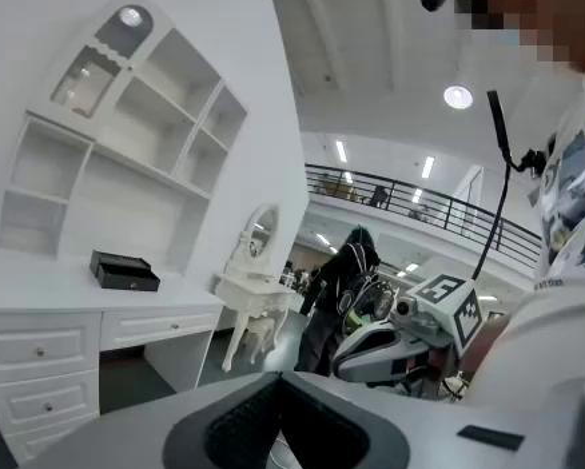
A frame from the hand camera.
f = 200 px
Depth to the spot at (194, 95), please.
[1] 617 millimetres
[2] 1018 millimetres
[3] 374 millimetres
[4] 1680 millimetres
2

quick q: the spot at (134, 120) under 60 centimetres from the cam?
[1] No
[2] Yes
1

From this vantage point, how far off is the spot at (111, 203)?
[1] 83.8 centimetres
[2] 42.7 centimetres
1

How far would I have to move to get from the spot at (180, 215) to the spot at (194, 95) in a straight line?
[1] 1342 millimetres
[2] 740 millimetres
2

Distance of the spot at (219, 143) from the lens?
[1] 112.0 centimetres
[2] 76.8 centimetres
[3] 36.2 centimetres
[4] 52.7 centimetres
1

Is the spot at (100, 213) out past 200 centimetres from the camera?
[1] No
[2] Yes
1

